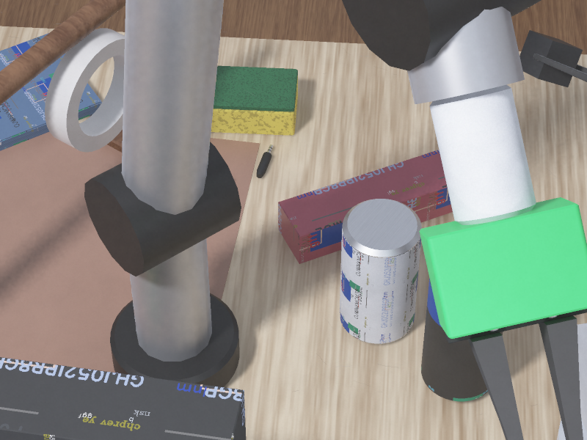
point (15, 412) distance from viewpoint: 1.01 m
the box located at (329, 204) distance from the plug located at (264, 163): 0.11 m
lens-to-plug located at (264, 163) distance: 1.53 m
